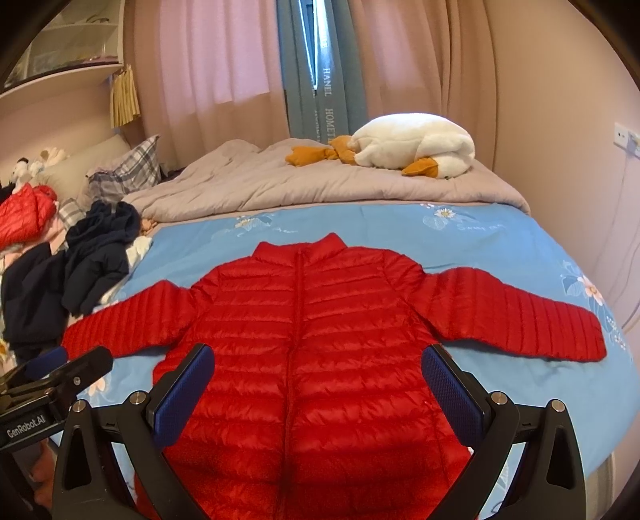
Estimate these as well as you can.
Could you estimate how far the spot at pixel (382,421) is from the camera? 22.6 cm
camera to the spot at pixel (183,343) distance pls 34.7 cm
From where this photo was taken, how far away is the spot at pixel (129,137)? 113.9 cm
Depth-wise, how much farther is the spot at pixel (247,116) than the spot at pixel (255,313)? 83.1 cm
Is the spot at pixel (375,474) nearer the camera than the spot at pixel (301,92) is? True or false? true
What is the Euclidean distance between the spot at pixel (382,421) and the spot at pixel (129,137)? 200.6 cm
